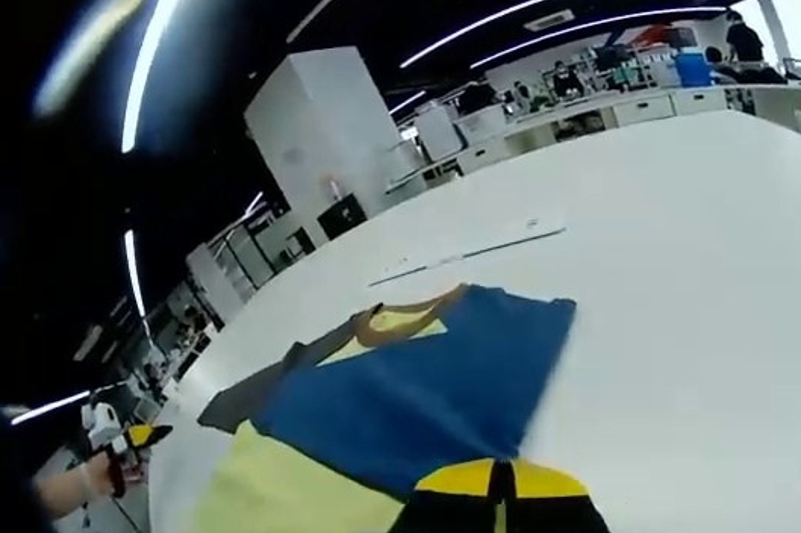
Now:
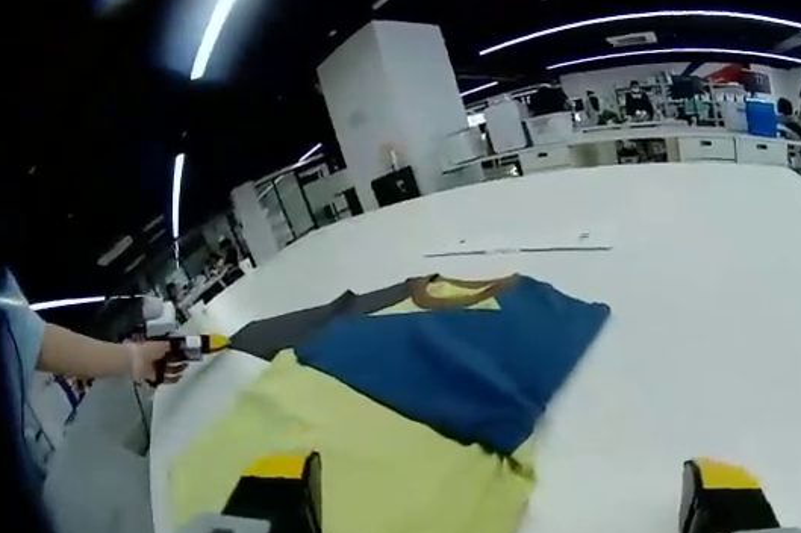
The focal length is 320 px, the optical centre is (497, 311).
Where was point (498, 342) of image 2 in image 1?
[450, 373]
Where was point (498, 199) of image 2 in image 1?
[438, 206]
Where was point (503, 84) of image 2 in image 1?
[430, 91]
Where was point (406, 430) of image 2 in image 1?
[363, 498]
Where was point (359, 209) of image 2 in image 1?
[312, 248]
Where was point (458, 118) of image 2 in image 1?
[390, 135]
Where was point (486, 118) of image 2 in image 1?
[418, 129]
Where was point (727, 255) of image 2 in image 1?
[694, 208]
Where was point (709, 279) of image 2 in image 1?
[681, 240]
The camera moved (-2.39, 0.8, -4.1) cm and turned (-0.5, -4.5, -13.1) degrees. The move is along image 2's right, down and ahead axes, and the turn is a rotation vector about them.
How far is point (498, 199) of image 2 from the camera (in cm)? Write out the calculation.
Same point in image 1: (438, 206)
Lens distortion: small
Corrected for the turn = (438, 206) rotated by (0.5, 4.5, 13.1) degrees = (489, 196)
Disparity in x = 489 - 498 = -9 px, too small to triangulate
Depth ≈ 74.9 cm
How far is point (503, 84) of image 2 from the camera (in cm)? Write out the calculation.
Same point in image 1: (430, 91)
Lens distortion: too large to triangulate
Depth ≈ 502.4 cm
